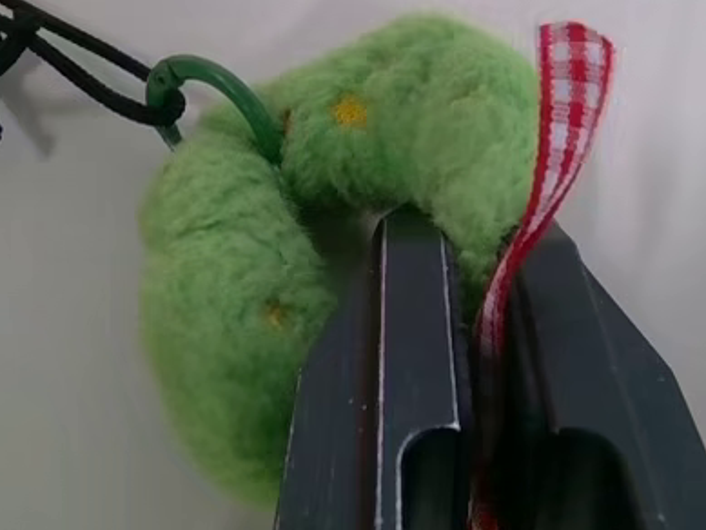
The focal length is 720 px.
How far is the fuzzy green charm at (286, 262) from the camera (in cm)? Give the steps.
True span ≈ 5.9 cm
Edges: (162, 385), (505, 46)
Apparent span = √((505 - 162)² + (385 - 46)²) = 482 px
Distance from the camera = focal length · true span / apparent span = 720 · 5.9 / 482 = 8.8 cm
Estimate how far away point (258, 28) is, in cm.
12.2
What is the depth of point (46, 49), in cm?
11.8
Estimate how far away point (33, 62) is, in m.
0.119
